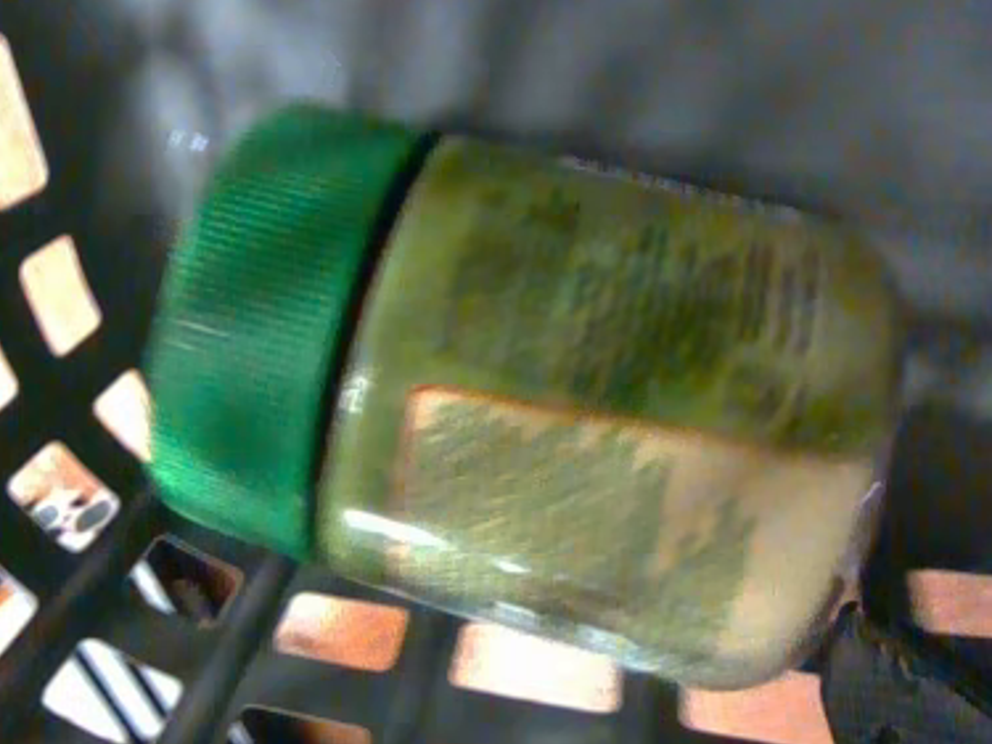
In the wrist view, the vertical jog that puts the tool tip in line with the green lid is 3.4 centimeters up.
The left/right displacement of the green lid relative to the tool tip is 1.6 centimeters to the left.
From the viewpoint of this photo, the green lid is 10.0 centimeters away.
